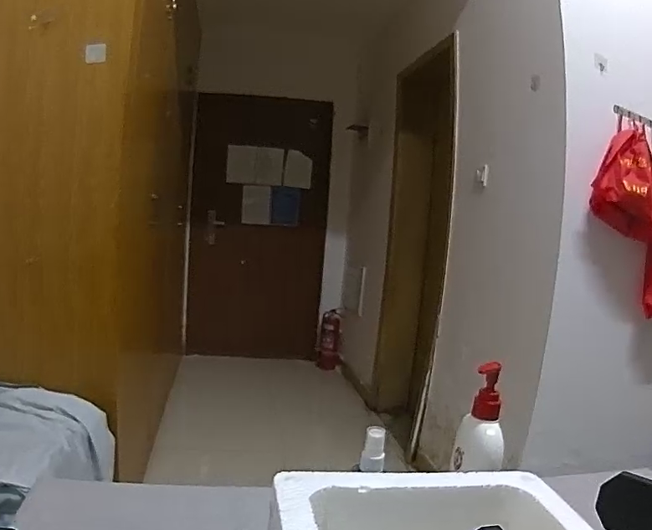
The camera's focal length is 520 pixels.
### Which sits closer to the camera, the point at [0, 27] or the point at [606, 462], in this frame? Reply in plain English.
I'd say the point at [0, 27].

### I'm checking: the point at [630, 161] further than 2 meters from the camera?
no

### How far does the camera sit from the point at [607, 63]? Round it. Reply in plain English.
I'd say 1.5 meters.

